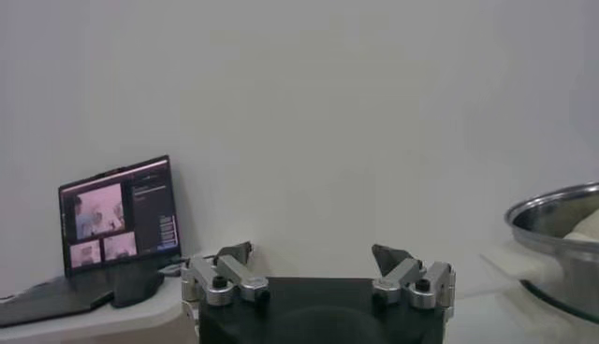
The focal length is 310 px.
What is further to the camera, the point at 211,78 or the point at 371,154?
the point at 211,78

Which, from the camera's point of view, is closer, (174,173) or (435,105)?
(435,105)

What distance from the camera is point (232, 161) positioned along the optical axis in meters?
0.756

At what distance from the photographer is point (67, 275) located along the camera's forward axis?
835 mm

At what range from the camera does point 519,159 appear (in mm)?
612

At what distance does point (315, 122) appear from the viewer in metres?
0.706

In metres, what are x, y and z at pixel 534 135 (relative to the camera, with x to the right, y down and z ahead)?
(0.464, -0.076, 0.604)

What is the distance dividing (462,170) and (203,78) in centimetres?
63.9

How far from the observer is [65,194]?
2.824ft

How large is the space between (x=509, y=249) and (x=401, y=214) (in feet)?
1.041

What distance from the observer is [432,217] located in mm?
653

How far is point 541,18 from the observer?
59.1cm

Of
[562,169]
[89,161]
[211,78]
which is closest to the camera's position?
[562,169]

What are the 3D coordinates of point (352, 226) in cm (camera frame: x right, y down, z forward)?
(11.5, 12.0, 69.3)

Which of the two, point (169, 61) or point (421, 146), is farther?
point (169, 61)

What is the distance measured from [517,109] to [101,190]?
1010 millimetres

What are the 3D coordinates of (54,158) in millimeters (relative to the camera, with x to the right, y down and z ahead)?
(-717, -43, 887)

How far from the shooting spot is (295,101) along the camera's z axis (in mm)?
715

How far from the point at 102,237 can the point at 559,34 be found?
1.138 m

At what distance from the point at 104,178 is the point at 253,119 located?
1.469ft

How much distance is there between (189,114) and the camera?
78.1 centimetres

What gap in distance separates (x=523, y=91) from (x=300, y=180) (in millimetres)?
492

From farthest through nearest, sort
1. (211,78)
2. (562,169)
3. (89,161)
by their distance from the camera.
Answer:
(89,161) > (211,78) > (562,169)
